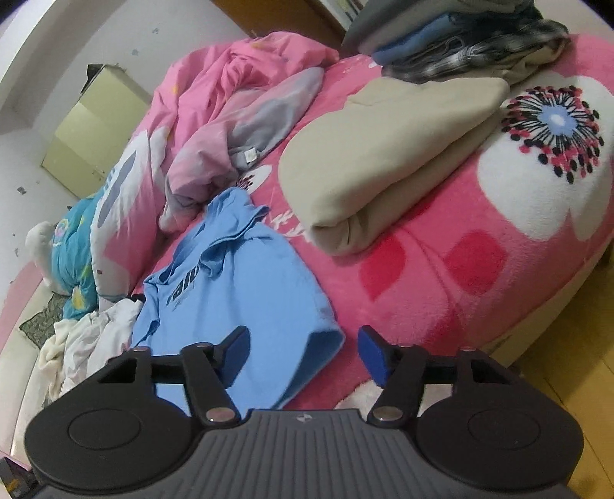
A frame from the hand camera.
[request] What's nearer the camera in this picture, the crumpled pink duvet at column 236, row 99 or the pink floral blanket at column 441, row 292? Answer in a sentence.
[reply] Depth-wise, of the crumpled pink duvet at column 236, row 99 and the pink floral blanket at column 441, row 292, the nearer is the pink floral blanket.
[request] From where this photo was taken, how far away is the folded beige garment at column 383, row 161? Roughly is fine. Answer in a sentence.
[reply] Seen from the camera, the folded beige garment at column 383, row 161 lies at a depth of 8 inches.
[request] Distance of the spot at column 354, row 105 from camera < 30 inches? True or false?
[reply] True.
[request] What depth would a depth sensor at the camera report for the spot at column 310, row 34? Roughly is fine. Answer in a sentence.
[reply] The spot at column 310, row 34 sits 74 inches from the camera.
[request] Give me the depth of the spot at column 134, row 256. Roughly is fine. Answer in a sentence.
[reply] The camera's distance to the spot at column 134, row 256 comes out to 30 inches.
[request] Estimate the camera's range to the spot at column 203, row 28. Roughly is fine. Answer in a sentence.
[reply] In camera coordinates, the spot at column 203, row 28 has a depth of 69 inches.
